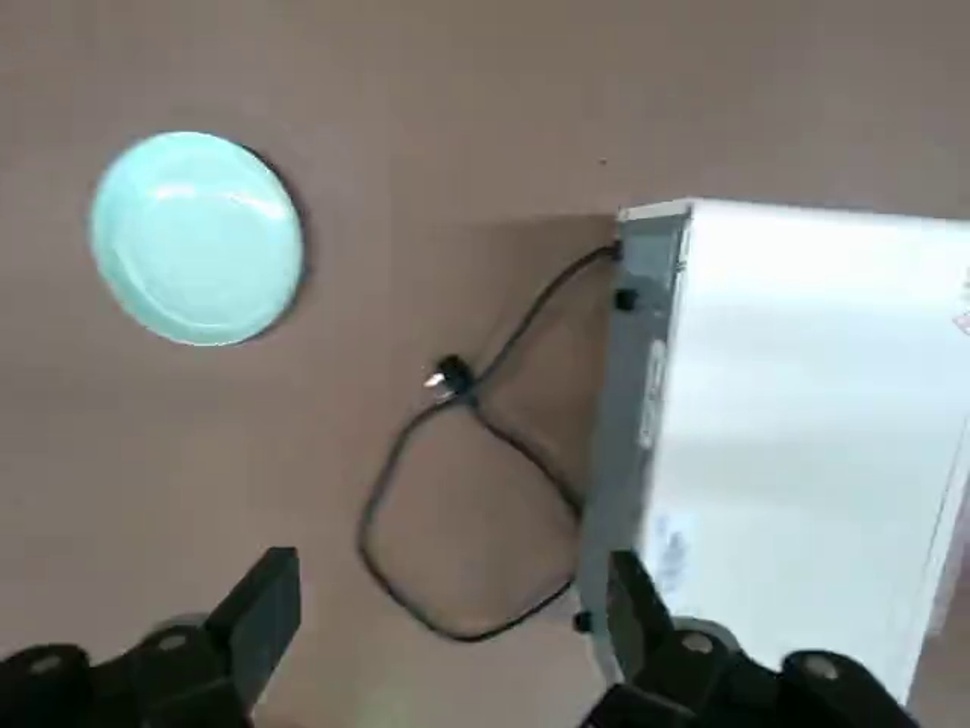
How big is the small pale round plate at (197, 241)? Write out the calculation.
Actual span ≈ 18.7 cm
Edge pixels: (196, 132), (196, 345)
Apparent span = 345 − 132 = 213 px
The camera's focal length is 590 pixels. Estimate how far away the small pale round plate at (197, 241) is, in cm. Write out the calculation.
Depth = focal length × actual span ÷ apparent span = 590 × 18.7 ÷ 213 = 51.8 cm
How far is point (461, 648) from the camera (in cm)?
62.5
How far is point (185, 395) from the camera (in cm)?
56.6
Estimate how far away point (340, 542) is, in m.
0.599
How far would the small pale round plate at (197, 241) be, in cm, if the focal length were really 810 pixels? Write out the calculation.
Depth = focal length × actual span ÷ apparent span = 810 × 18.7 ÷ 213 = 71.1 cm
